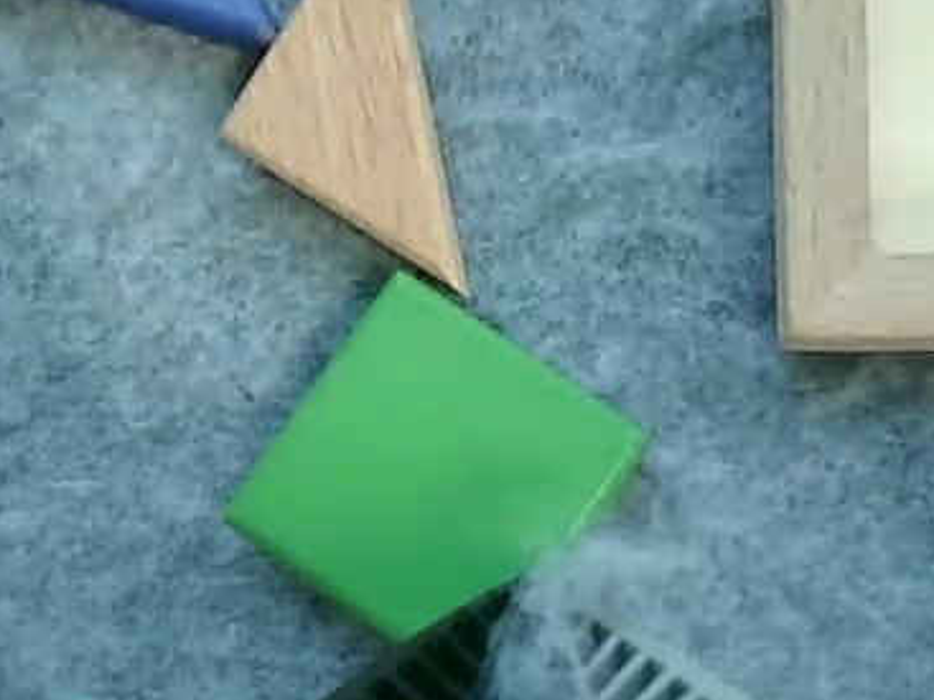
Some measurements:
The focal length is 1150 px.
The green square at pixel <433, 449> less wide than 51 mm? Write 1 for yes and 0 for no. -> 1
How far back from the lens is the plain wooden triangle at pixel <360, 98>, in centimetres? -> Looks like 13.4 cm.
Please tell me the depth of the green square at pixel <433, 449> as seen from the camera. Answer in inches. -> Maybe 5.1 in.
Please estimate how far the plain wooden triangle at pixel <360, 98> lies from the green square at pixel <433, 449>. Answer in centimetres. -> That's roughly 4.2 cm.
